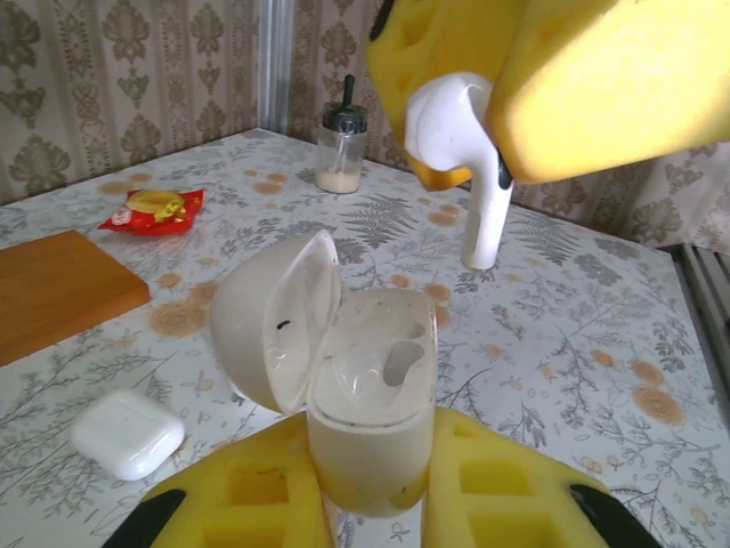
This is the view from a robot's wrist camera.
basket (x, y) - not in frame
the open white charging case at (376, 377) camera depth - 73 millimeters
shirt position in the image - can't see any shirt
